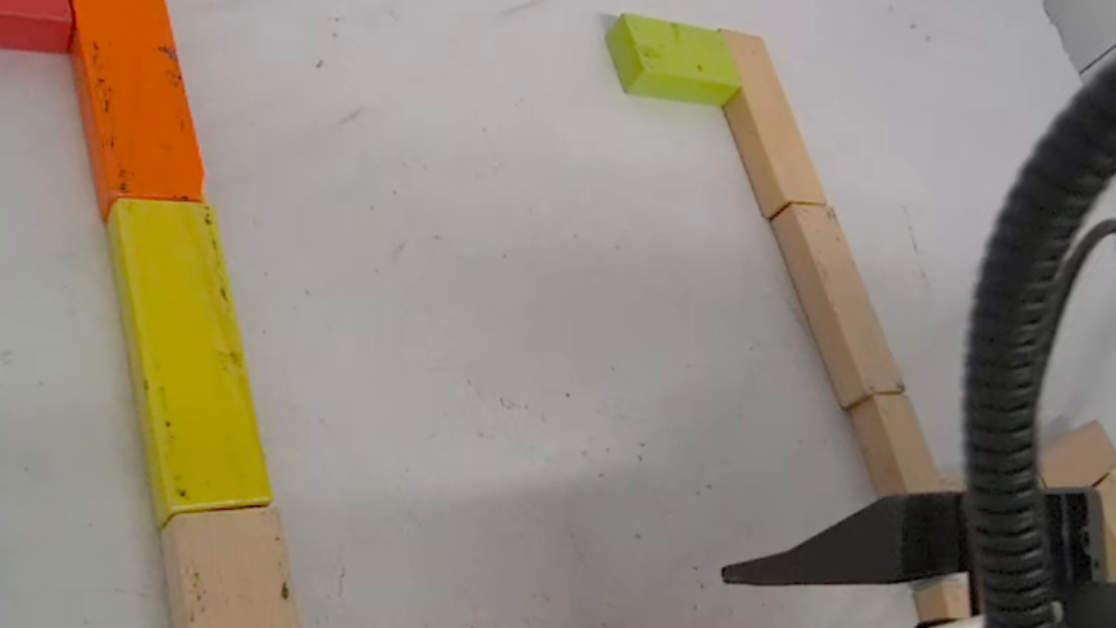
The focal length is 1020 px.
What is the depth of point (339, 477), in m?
0.306
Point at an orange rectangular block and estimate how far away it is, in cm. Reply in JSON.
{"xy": [132, 85], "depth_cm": 30.0}
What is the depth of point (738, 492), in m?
0.392
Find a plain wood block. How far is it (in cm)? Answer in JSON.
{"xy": [232, 609], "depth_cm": 26.0}
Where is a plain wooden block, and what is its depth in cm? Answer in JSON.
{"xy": [767, 136], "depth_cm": 46.6}
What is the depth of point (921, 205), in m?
0.542
